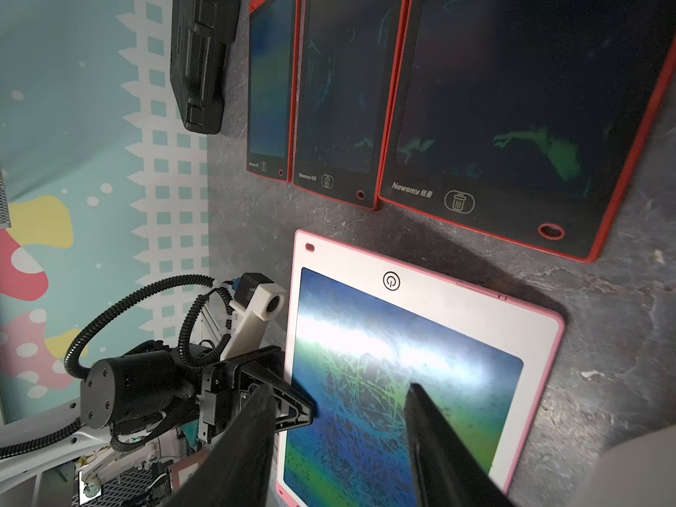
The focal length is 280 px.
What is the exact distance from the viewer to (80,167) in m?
0.600

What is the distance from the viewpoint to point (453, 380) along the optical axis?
18.1 cm

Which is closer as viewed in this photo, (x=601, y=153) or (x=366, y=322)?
(x=601, y=153)

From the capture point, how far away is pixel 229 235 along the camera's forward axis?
576 mm

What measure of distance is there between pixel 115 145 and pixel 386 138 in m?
0.676

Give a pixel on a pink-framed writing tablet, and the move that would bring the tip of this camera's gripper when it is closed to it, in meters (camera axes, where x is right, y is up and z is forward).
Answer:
[403, 374], offset (0.045, -0.031, 0.106)

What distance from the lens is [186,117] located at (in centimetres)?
51.5

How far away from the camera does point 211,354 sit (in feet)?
0.997

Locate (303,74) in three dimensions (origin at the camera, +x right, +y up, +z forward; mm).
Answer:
(-37, 184, 309)

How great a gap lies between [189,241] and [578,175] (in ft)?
2.693

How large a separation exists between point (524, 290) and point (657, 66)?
104mm

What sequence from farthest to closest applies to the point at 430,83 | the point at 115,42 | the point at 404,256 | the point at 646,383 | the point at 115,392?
the point at 115,42 → the point at 115,392 → the point at 404,256 → the point at 430,83 → the point at 646,383

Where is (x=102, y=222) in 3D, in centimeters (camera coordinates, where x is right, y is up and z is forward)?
(-53.6, 6.5, 64.8)

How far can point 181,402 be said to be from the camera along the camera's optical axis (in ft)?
1.019

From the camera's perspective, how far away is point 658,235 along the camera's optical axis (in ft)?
0.385

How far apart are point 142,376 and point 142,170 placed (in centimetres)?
55.6

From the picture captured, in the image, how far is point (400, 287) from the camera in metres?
0.196

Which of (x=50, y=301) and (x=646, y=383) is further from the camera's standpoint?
(x=50, y=301)
